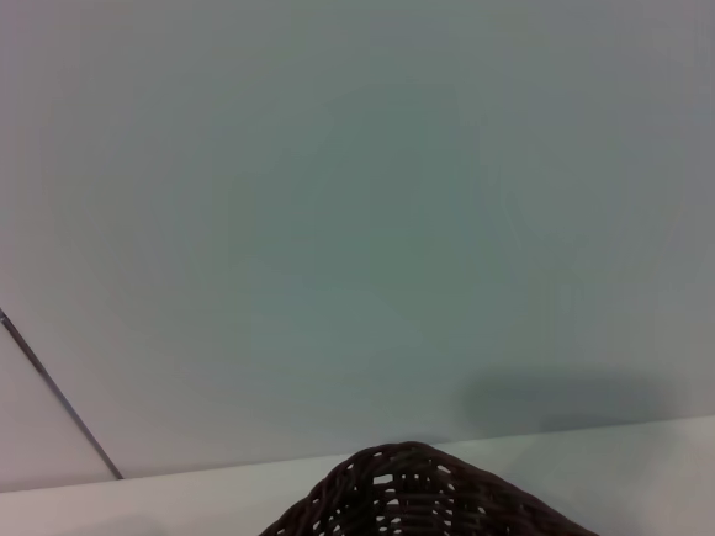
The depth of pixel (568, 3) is three hundred sixty-three millimetres.
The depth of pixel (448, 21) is three hundred seventy millimetres.
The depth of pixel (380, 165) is four hundred eighteen millimetres.
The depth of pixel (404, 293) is four hundred seventy-six millimetres.
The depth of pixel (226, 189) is four hundred thirty-eight millimetres.
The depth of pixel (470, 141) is four hundred four millimetres.
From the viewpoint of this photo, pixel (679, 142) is three hundred ninety-four millimetres away.
